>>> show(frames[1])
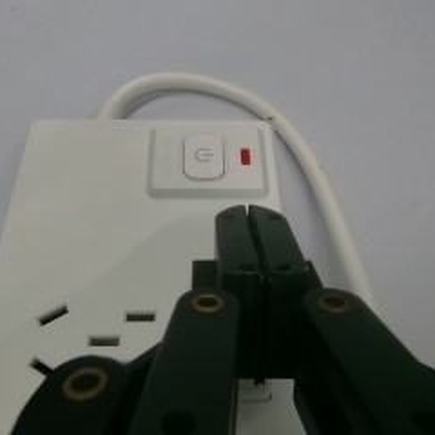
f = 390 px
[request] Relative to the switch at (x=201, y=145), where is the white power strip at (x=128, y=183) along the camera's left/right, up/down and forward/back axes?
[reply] Left 2.3 centimeters, down 1.3 centimeters and back 0.6 centimeters
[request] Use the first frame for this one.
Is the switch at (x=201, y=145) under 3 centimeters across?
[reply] Yes
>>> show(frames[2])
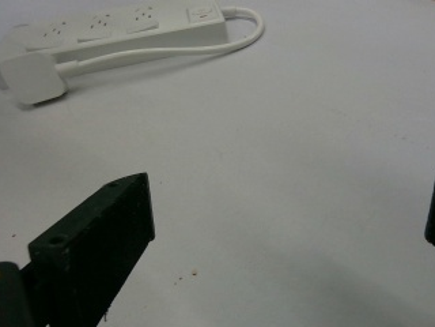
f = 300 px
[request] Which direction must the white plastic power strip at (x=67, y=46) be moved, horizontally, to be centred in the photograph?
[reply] Right
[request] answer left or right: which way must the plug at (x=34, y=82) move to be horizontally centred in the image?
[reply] Right
